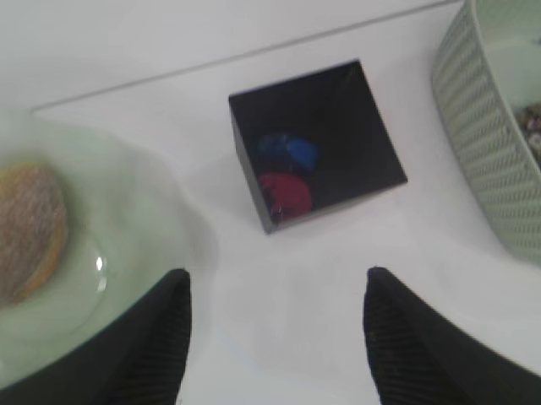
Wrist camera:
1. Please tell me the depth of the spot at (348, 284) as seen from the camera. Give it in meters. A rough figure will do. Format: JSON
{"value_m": 0.30}
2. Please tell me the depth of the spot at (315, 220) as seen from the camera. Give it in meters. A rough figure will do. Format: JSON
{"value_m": 0.31}
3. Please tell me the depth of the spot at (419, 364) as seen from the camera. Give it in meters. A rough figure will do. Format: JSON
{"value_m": 0.08}
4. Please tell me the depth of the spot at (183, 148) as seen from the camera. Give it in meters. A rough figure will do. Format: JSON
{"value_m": 0.31}
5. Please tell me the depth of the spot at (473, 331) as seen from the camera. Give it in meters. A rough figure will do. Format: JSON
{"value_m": 0.30}
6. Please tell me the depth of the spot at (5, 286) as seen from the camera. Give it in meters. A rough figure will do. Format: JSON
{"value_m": 0.25}
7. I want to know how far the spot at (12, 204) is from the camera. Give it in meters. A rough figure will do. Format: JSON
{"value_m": 0.25}
